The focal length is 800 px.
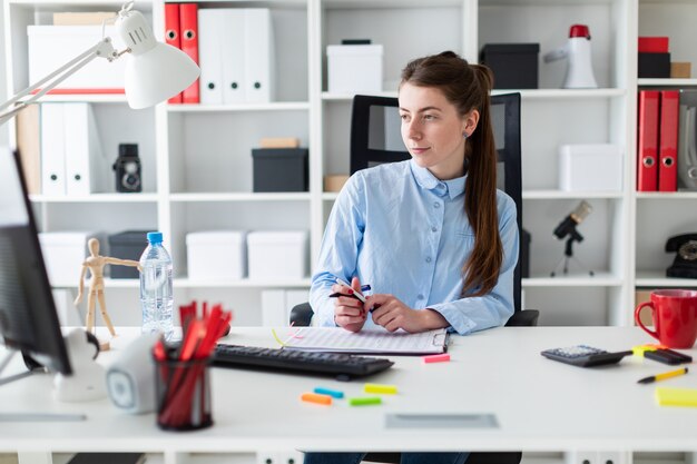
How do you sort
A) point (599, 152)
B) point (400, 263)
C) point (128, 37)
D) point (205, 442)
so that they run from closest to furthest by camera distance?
1. point (205, 442)
2. point (128, 37)
3. point (400, 263)
4. point (599, 152)

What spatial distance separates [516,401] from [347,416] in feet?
0.78

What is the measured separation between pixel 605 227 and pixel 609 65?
0.66 meters

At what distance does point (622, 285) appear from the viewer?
9.88 ft

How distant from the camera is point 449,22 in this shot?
3.24 metres

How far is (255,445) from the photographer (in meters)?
0.96

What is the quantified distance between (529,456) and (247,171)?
1.62 m

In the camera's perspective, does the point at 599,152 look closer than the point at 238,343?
No

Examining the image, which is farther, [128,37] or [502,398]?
[128,37]

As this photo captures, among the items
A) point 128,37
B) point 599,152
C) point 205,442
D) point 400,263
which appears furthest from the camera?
point 599,152

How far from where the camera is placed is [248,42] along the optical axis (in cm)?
300

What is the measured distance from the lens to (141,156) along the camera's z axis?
3.36 m

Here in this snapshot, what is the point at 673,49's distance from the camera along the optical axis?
10.5 ft

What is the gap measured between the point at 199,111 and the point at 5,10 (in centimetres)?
83

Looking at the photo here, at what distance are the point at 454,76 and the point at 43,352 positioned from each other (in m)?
1.14

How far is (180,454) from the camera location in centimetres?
307

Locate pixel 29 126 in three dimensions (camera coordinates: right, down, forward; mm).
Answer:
(-1234, -409, 3088)

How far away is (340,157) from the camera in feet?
10.9

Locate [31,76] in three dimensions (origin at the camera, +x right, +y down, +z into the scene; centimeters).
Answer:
(-124, -61, 312)

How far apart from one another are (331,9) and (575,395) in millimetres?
2434

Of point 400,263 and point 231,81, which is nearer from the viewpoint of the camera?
point 400,263

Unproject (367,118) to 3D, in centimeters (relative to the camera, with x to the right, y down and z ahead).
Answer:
(5, -31, 219)

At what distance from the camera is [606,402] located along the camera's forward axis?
3.60 feet
